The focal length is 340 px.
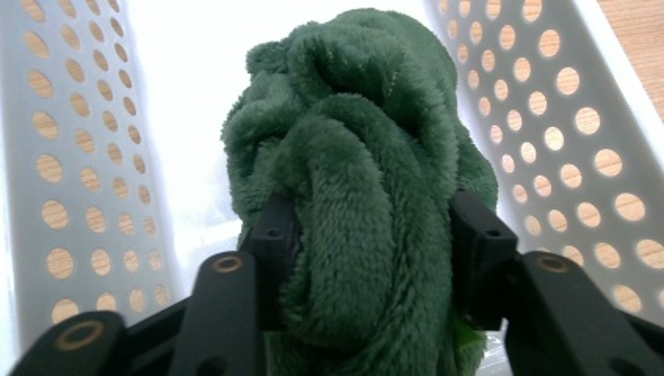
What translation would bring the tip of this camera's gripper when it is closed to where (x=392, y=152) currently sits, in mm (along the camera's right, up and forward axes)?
(4, 16, -34)

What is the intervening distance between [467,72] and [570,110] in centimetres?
6.0

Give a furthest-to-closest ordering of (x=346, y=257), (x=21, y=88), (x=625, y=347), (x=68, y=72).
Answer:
(x=68, y=72), (x=21, y=88), (x=346, y=257), (x=625, y=347)

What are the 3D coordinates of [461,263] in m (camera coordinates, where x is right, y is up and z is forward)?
(0.029, -0.017, 0.077)

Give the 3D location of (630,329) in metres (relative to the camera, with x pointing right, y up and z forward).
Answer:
(0.046, -0.022, 0.053)

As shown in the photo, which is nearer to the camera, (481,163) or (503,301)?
(503,301)

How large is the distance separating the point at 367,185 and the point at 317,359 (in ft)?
0.129

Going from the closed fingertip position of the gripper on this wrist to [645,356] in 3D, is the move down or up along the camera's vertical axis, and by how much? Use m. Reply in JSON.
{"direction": "down", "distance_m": 0.016}

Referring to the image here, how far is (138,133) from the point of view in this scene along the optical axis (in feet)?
0.499

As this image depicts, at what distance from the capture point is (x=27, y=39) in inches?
4.06

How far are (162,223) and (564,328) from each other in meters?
0.149

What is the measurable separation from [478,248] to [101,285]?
110 millimetres

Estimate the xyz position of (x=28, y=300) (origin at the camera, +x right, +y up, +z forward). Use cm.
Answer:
(-7.3, -2.7, 8.1)

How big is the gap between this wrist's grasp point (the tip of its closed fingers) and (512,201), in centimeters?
8.0

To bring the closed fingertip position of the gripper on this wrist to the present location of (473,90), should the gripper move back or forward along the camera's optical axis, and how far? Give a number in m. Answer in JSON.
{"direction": "forward", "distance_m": 0.044}

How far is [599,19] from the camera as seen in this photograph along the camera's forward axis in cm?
9.7

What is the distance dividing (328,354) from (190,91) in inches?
5.72

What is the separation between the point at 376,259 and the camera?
0.230 ft

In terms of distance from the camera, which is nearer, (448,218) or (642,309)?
(448,218)

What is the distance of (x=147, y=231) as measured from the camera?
0.455ft

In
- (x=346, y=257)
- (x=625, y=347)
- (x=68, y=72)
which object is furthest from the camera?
(x=68, y=72)

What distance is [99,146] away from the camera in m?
0.123

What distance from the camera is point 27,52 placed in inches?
4.01

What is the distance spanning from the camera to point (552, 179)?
0.125 m

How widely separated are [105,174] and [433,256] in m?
0.116

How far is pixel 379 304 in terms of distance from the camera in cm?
6.9

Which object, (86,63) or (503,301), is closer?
(503,301)
